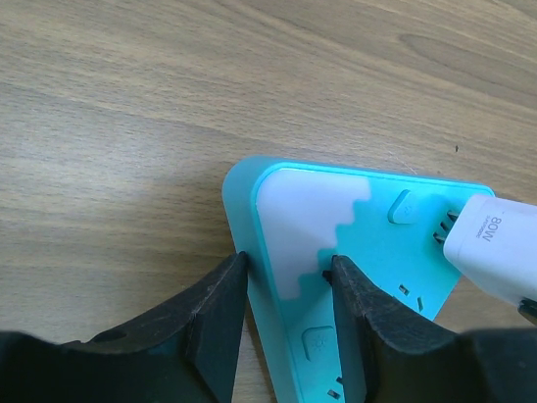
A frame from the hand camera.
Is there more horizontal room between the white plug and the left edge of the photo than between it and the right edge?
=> yes
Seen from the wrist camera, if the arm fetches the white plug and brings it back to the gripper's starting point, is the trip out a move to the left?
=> no
